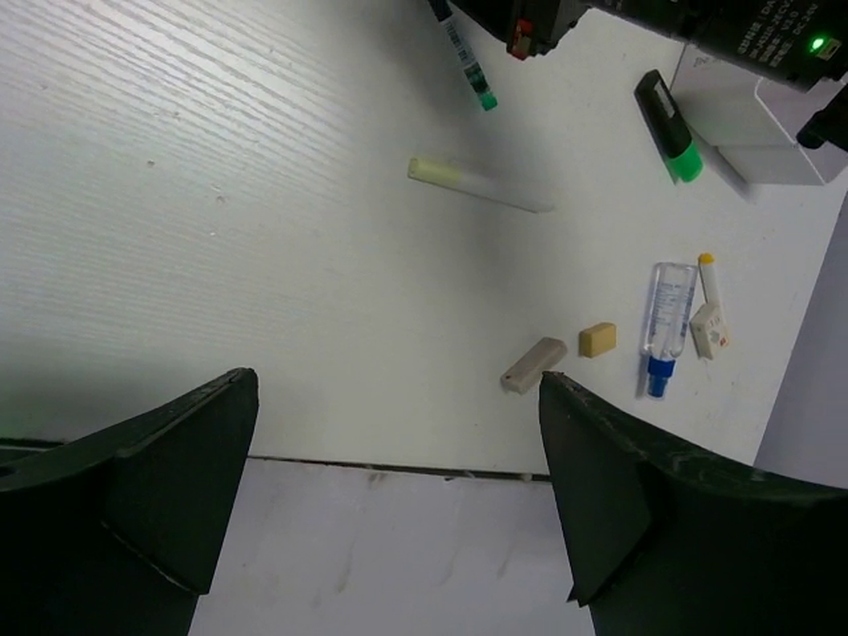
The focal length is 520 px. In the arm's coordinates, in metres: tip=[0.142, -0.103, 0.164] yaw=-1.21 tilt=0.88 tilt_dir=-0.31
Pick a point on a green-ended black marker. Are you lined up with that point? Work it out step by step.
Green-ended black marker: pixel (464, 53)
Spot straight below the gripper: (228, 298)
Error right in the picture ≈ 0.145 m
Error up in the picture ≈ 0.135 m
Picture right, in the arm's axes = (cos(yaw), sin(yaw)) = (cos(-1.21), sin(-1.21)) = (0.353, -0.936)
Picture up, in the arm's axes = (-sin(yaw), cos(yaw)) = (0.936, 0.353)
Move = error right × picture right + error up × picture up = 0.145 × (0.353, -0.936) + 0.135 × (0.936, 0.353) = (0.178, -0.088) m
Goal = tip + move = (0.142, -0.103) + (0.178, -0.088) = (0.320, -0.191) m
Length of the move = √(0.178² + (-0.088)²) = 0.199 m
Lined up (within 0.02 m)? 0.199 ≥ 0.02, so no
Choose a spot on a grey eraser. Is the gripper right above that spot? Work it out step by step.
Grey eraser: pixel (546, 354)
Spot straight below the gripper: (228, 298)
Error right in the picture ≈ 0.228 m
Error up in the picture ≈ -0.067 m
Picture right, in the arm's axes = (cos(yaw), sin(yaw)) = (cos(-1.21), sin(-1.21)) = (0.353, -0.936)
Picture up, in the arm's axes = (-sin(yaw), cos(yaw)) = (0.936, 0.353)
Move = error right × picture right + error up × picture up = 0.228 × (0.353, -0.936) + (-0.067) × (0.936, 0.353) = (0.018, -0.237) m
Goal = tip + move = (0.142, -0.103) + (0.018, -0.237) = (0.160, -0.340) m
Length of the move = √(0.018² + (-0.237)²) = 0.238 m
Lined up (within 0.02 m)? 0.238 ≥ 0.02, so no
